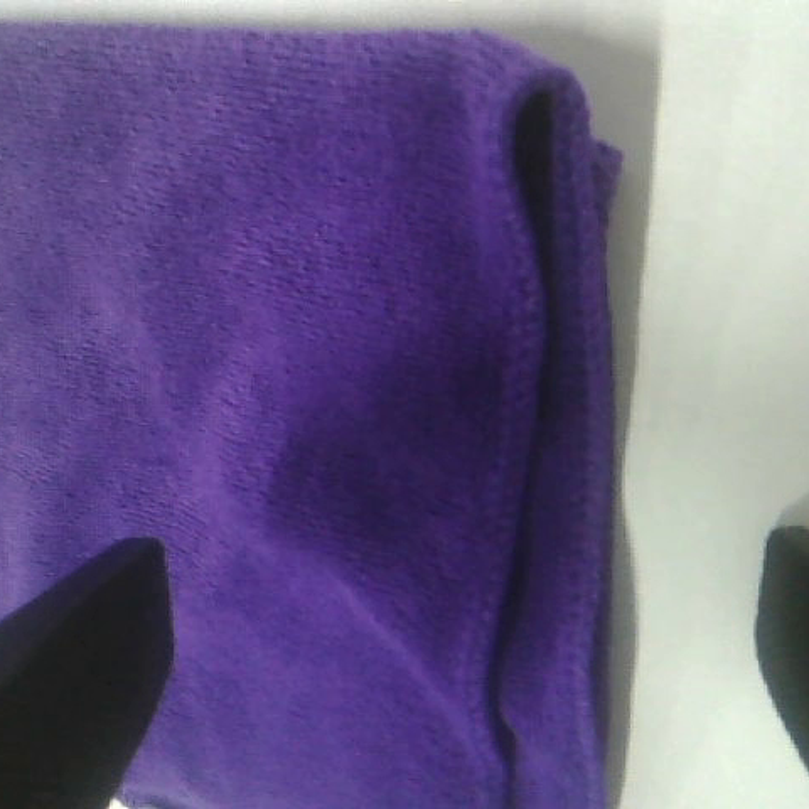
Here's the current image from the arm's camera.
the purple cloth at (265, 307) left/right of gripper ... Left
